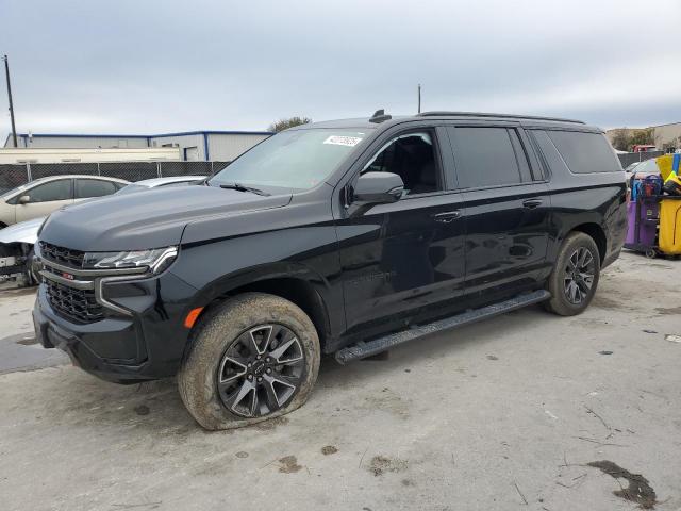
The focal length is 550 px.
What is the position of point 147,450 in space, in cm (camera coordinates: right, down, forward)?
(-109, 111, 314)

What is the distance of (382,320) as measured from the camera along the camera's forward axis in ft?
12.6

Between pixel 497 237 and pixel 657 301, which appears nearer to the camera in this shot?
pixel 497 237

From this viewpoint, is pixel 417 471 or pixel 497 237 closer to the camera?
pixel 417 471

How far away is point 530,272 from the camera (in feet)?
16.0

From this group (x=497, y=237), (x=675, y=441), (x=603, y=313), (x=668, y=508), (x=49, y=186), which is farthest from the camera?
(x=49, y=186)

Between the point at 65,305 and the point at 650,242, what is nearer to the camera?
the point at 65,305

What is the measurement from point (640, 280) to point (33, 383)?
6.86 metres

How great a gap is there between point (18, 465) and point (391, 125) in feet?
10.2

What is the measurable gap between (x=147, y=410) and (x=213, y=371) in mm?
828

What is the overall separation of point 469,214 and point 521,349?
1.29 m

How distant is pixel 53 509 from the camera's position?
8.61 feet

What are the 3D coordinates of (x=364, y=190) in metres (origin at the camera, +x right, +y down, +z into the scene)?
(0.15, -0.41, 3.49)

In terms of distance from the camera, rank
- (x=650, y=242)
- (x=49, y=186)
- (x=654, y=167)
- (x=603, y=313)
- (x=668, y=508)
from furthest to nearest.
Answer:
1. (x=654, y=167)
2. (x=49, y=186)
3. (x=650, y=242)
4. (x=603, y=313)
5. (x=668, y=508)

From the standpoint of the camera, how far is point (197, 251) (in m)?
3.01

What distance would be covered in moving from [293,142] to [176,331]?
2.03 meters

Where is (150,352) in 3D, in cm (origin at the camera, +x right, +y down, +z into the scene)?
(-101, 52, 295)

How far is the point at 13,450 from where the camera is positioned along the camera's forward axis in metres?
3.19

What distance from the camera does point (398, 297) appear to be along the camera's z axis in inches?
152

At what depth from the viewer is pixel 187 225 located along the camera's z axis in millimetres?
3031

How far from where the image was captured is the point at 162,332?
2.94m

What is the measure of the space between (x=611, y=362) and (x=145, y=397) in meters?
3.50

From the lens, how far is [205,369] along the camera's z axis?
10.2 ft
